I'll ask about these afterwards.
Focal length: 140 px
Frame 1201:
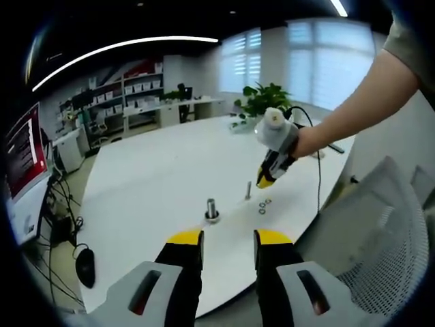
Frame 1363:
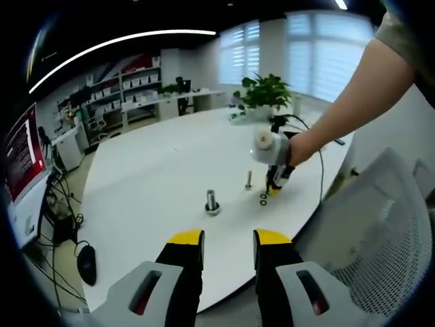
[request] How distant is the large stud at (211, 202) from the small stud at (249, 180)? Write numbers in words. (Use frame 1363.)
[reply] thirteen centimetres
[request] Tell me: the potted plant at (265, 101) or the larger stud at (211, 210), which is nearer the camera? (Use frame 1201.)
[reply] the larger stud
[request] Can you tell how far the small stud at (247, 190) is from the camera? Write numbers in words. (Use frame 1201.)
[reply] forty centimetres
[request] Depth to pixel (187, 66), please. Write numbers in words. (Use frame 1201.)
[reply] four hundred fifty-two centimetres
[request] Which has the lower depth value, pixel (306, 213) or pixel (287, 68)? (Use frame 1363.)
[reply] pixel (306, 213)
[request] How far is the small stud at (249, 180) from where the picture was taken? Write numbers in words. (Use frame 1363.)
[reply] forty centimetres
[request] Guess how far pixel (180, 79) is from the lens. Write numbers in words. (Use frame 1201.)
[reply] four hundred sixty-one centimetres
